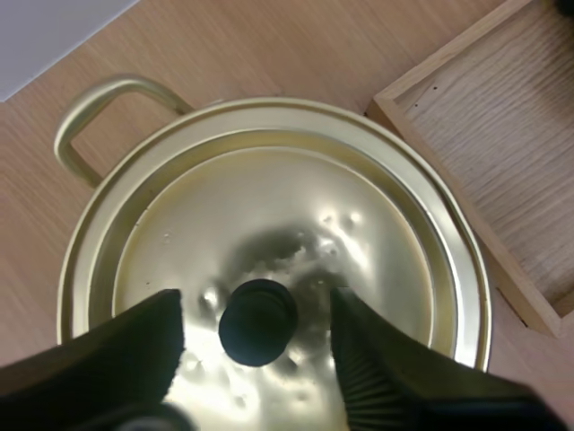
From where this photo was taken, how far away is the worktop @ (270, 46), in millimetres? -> 221mm.
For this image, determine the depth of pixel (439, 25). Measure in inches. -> 8.5in.
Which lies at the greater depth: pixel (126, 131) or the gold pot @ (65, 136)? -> Pixel (126, 131).
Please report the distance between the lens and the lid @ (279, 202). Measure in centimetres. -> 14.4cm.
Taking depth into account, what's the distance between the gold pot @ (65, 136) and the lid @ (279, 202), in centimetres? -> 8.4cm.
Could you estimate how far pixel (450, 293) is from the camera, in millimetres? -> 136mm.
